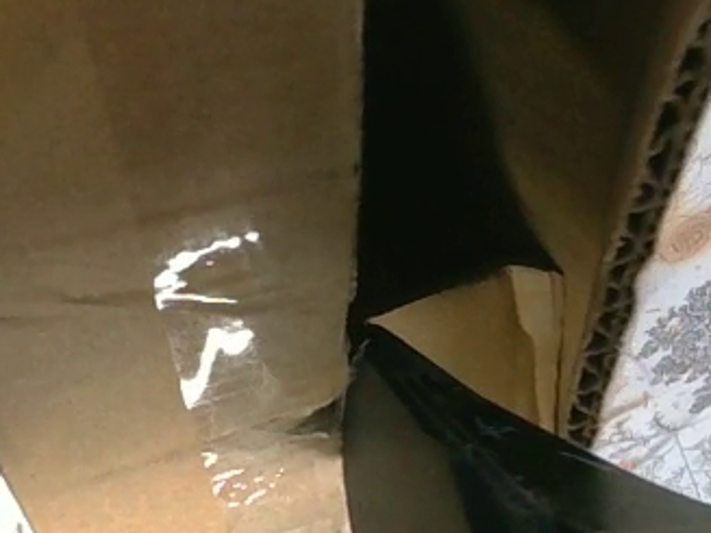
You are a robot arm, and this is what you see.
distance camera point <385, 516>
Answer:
121 millimeters
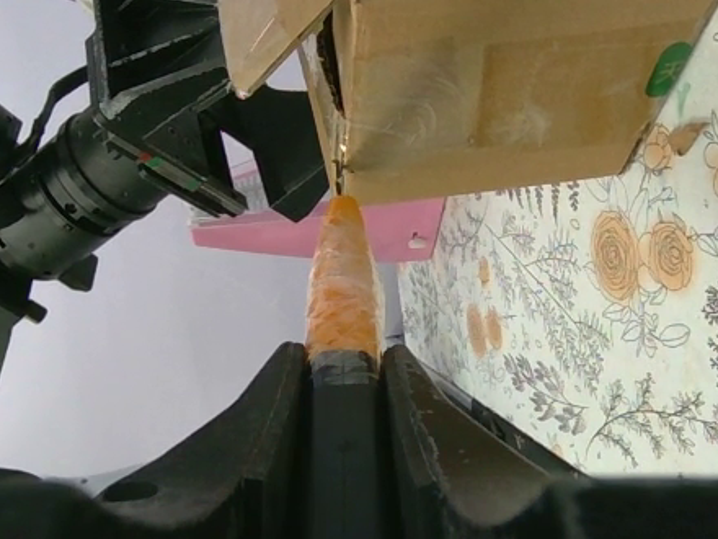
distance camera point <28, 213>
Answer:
343 millimeters
